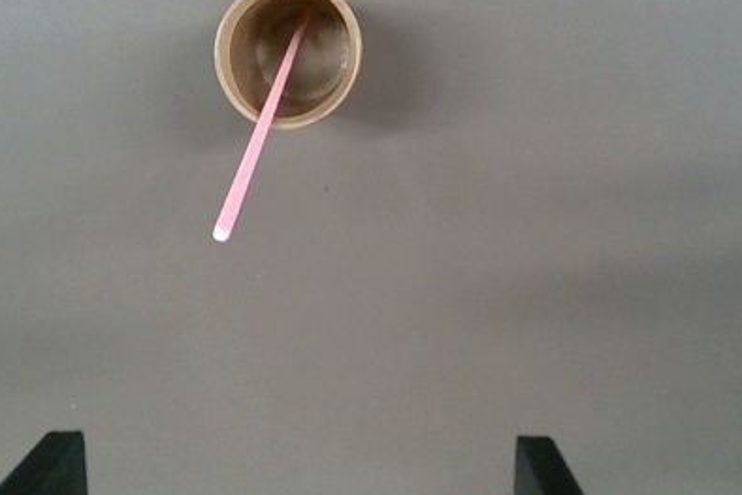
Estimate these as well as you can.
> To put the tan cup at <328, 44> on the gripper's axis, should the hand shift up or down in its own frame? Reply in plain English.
You'd move up.
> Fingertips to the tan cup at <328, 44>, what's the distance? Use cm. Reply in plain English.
approx 38.6 centimetres
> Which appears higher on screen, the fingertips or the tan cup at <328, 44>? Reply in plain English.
In the frame, the tan cup at <328, 44> appears higher than the fingertips.
